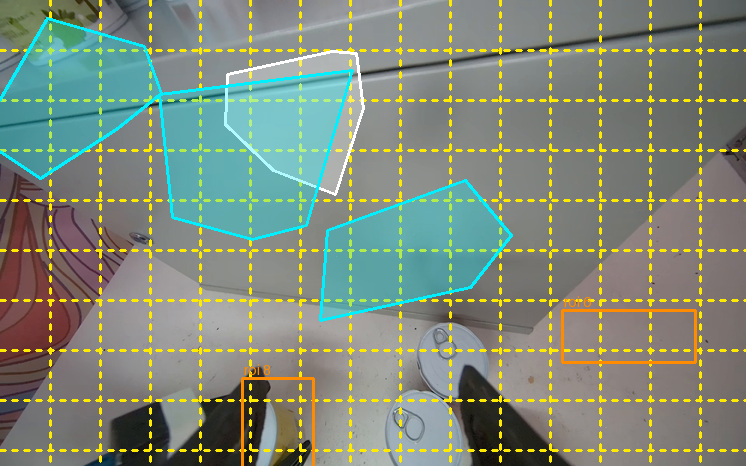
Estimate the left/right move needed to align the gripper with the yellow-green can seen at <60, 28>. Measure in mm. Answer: About 195 mm to the left.
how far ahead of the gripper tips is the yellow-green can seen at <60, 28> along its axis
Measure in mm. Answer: Roughly 154 mm.
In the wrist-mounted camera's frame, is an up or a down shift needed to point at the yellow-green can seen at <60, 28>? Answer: Should be up.
